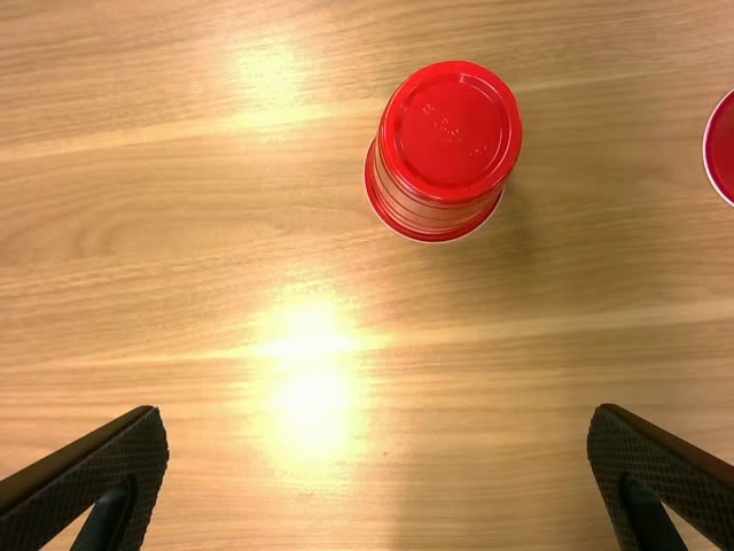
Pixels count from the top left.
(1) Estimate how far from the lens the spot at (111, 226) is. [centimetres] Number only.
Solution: 32.4
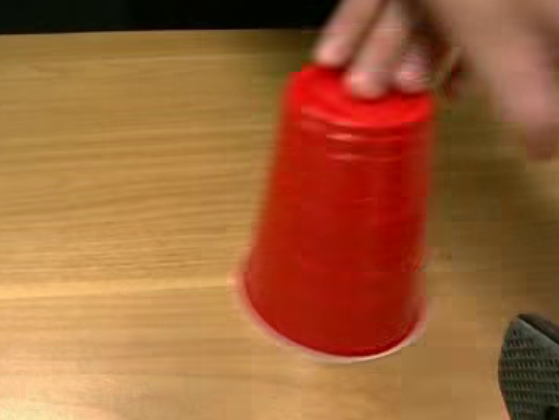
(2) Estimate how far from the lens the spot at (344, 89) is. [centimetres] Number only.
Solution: 25.5
